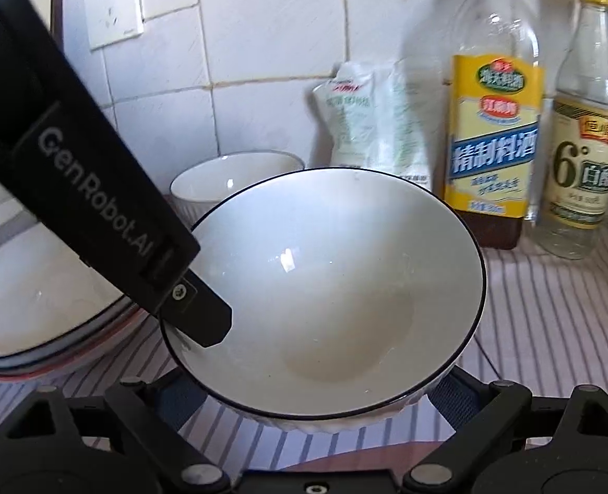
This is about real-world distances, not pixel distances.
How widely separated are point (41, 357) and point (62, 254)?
171mm

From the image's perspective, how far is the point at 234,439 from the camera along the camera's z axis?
0.17 m

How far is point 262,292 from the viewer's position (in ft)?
0.51

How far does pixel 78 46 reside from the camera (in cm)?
39.3

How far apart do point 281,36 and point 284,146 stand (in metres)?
0.12

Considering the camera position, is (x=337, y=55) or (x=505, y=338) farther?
(x=337, y=55)

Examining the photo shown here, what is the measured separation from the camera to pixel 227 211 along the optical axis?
0.16m

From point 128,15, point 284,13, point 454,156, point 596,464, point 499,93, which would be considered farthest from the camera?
point 128,15

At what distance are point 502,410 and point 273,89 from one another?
1.191 feet

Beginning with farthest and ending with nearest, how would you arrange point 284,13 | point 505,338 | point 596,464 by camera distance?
point 284,13, point 505,338, point 596,464

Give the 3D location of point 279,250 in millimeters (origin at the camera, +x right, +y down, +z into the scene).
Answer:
(-10, 1, 164)

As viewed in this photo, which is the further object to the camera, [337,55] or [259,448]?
[337,55]

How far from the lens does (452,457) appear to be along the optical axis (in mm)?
58

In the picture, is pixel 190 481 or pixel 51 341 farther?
pixel 51 341

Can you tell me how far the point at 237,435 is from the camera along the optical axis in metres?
0.18

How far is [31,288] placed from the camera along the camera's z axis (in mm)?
279

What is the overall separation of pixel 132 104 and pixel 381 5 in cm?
30.9

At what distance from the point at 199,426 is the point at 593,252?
1.160ft

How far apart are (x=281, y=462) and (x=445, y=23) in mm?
353

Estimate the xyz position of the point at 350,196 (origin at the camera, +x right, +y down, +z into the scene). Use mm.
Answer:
(20, -22, 163)

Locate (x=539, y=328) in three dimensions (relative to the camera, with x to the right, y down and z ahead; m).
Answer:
(0.157, 0.052, 0.220)

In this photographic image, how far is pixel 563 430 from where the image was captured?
59 mm

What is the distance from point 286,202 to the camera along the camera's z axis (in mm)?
166
